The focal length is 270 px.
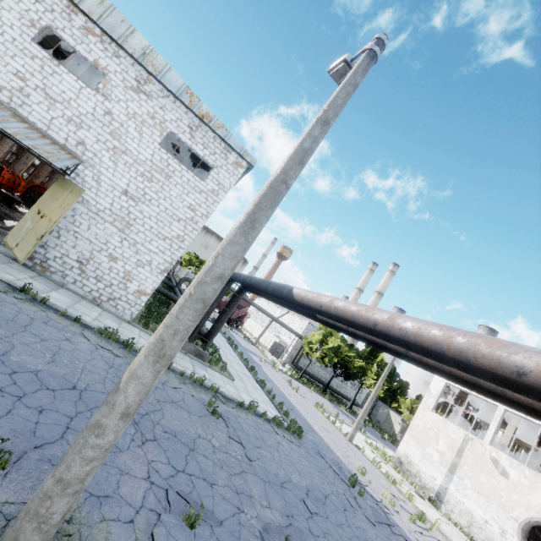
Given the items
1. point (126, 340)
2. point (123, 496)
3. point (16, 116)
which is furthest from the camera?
point (16, 116)

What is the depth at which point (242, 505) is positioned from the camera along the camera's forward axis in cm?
645

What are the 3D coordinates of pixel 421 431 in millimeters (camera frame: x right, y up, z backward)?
(11819, -12613, -21188)

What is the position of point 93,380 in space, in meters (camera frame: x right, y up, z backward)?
(-4.83, -3.01, -7.37)

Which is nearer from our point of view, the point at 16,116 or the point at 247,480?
the point at 247,480

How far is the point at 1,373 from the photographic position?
18.4 feet

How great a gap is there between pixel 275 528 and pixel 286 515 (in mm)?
1042

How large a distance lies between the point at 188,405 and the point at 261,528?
4480 millimetres

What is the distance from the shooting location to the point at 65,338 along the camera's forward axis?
8516 mm

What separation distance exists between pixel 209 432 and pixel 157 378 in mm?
6458

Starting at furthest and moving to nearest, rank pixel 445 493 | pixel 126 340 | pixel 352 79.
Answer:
1. pixel 445 493
2. pixel 126 340
3. pixel 352 79

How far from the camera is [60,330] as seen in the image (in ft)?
28.9

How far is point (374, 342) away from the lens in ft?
20.5

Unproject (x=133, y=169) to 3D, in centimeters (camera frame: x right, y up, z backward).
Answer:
(-700, 518, -1387)

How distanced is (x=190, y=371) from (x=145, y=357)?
1044cm

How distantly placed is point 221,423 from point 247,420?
2.18m

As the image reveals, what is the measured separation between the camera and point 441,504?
58.3 feet

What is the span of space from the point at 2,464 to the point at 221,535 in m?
3.96

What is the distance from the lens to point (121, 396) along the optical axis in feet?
10.9

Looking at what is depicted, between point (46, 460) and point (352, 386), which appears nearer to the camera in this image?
point (46, 460)

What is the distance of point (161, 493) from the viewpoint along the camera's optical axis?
5336mm

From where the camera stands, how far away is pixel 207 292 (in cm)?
364

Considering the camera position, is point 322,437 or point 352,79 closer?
point 352,79
